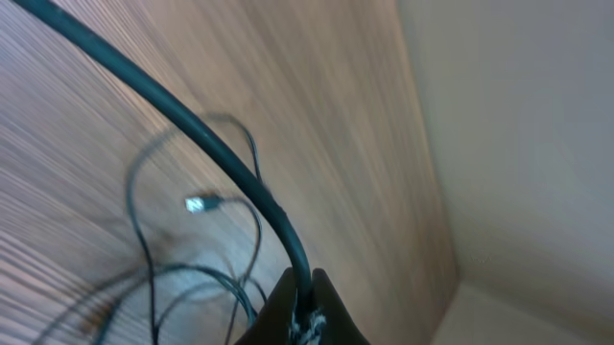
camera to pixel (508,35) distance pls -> Around 40.6cm
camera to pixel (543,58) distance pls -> Around 40.0cm
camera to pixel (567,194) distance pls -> Around 52.5cm
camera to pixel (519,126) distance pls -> Around 49.0cm
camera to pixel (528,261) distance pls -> Around 72.0cm
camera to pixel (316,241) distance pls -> Around 44.7cm
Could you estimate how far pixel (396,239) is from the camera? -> Around 62.0cm
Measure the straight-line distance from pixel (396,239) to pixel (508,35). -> Around 38.9cm
